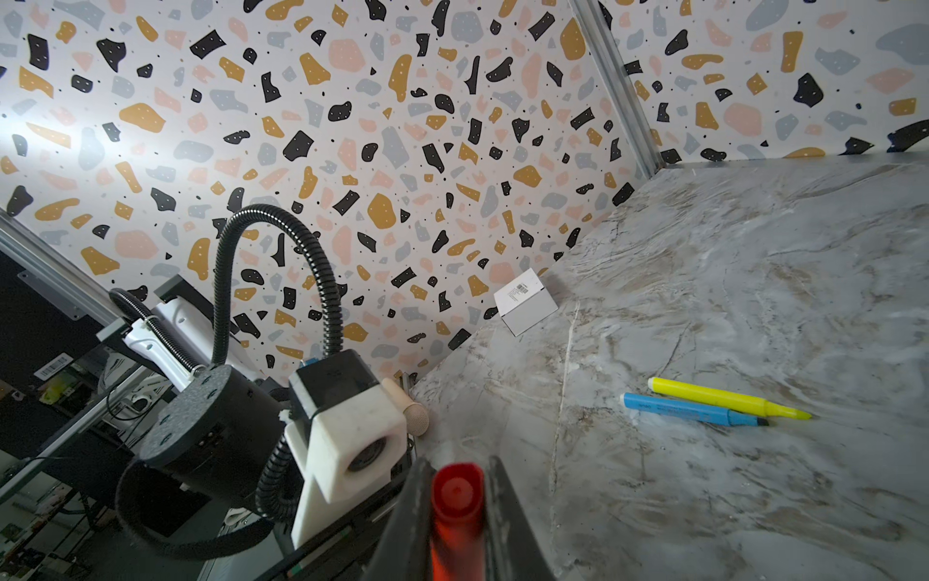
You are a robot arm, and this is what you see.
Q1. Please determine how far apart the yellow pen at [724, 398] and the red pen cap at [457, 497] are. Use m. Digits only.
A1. 0.340

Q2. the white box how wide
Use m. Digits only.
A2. 0.089

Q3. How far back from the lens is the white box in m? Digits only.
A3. 0.567

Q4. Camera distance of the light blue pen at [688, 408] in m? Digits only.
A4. 0.315

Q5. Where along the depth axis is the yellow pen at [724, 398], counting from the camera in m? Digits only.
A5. 0.303

